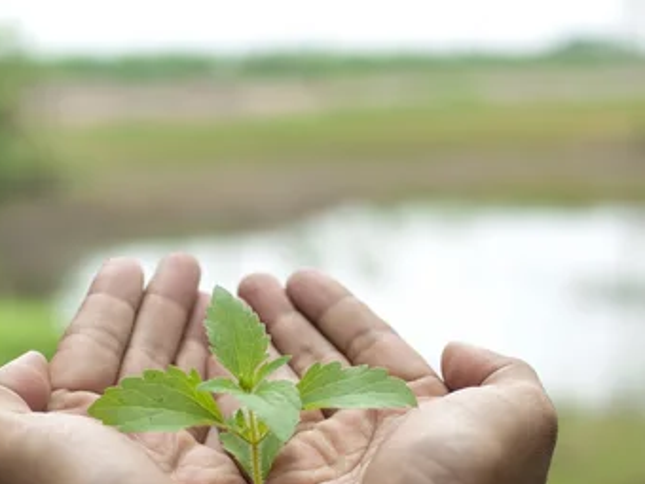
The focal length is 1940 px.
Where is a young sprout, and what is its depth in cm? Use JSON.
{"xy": [249, 390], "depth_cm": 62.2}
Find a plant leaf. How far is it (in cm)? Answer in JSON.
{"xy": [158, 403], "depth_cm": 61.0}
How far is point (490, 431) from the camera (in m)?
0.595
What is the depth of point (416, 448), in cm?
59.1
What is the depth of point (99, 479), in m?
0.571
